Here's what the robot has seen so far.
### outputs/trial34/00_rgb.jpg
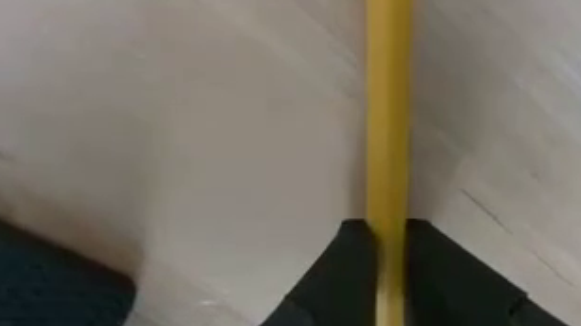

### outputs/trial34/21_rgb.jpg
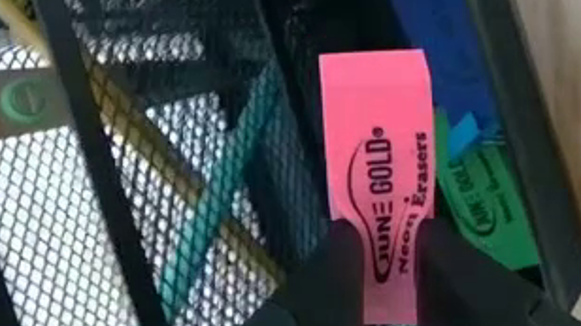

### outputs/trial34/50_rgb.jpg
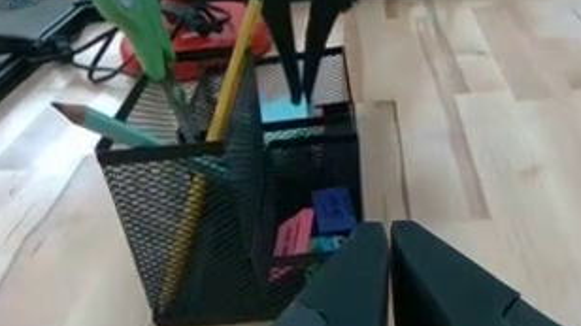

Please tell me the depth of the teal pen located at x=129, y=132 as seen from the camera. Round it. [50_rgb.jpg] 10 inches from the camera.
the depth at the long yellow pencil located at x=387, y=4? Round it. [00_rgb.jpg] It's about 4 inches away.
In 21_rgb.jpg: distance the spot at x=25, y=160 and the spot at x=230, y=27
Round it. 2 inches
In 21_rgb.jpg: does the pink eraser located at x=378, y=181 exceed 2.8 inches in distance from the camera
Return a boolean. true
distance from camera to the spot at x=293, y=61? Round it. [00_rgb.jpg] Estimated at 4 inches.
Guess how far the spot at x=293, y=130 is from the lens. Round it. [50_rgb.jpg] Depth: 14 inches.
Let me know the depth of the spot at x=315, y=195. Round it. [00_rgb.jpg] Looks like 4 inches.
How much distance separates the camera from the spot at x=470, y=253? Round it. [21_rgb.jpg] Maybe 4 inches.
